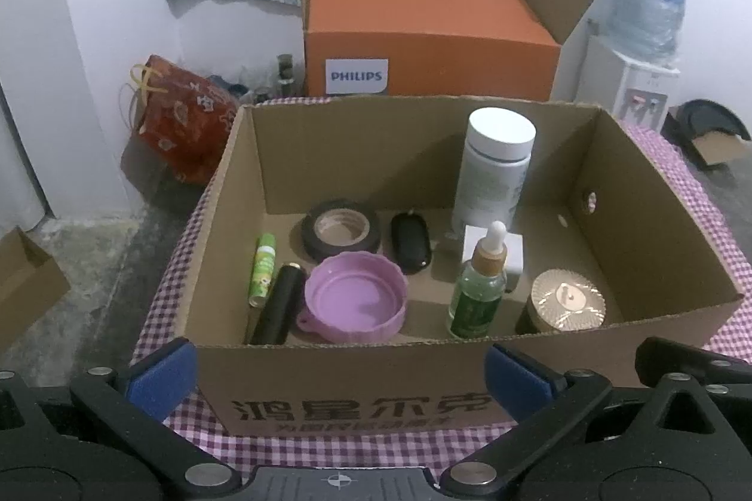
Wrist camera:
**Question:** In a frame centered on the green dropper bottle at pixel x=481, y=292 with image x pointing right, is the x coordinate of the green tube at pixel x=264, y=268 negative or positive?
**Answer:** negative

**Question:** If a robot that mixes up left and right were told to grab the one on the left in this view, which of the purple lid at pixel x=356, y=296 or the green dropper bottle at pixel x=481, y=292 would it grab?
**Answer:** the green dropper bottle

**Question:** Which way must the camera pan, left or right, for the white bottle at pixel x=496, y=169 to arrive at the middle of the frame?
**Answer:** right

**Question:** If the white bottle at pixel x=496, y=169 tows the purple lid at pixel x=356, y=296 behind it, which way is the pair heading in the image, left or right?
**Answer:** right

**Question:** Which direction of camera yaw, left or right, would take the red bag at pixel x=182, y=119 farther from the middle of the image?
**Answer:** right

